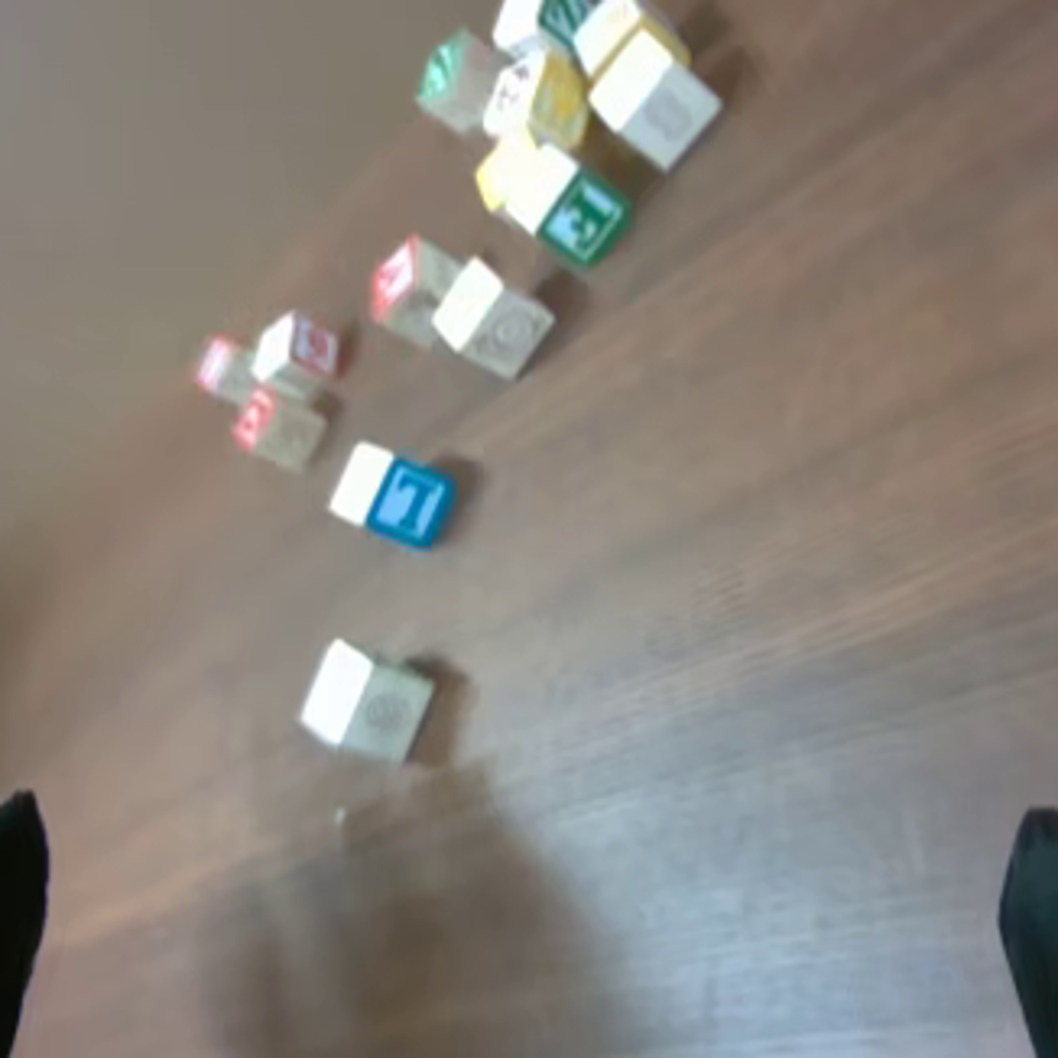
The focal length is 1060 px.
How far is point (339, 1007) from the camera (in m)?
0.350
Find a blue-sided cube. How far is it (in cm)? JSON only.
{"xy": [394, 494], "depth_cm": 39.8}
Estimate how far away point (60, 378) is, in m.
0.742
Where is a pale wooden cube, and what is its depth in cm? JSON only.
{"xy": [494, 322], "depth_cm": 39.1}
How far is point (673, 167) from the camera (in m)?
0.381
